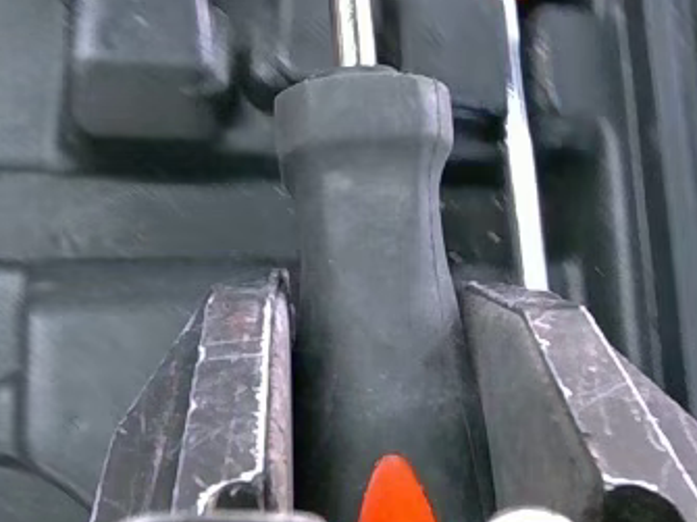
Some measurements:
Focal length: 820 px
How far away from the viewer does the surface at (367, 302) sit? (in centimetres) Number only.
Answer:
9
Out of the surface at (169, 267) and the surface at (117, 458), which one is the farther away?
Answer:
surface at (169, 267)
closer to camera: the surface at (281, 113) or the surface at (560, 107)?
Answer:
surface at (281, 113)
